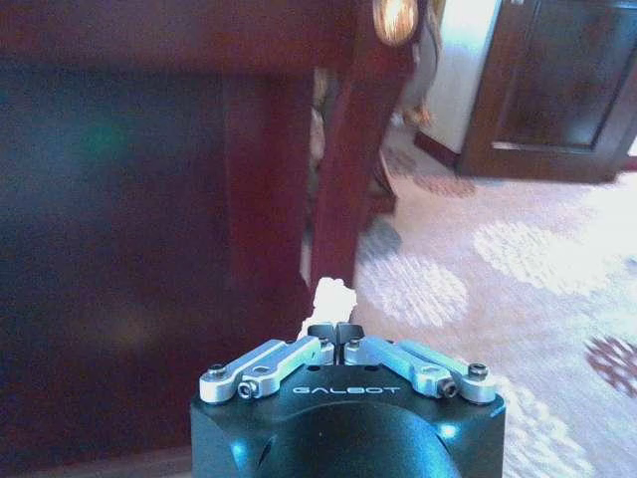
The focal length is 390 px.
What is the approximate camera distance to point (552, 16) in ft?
4.769

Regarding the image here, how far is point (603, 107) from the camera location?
1.703 m

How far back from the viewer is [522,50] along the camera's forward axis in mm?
1513

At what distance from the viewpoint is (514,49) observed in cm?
151.3

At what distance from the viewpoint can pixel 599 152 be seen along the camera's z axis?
1799mm
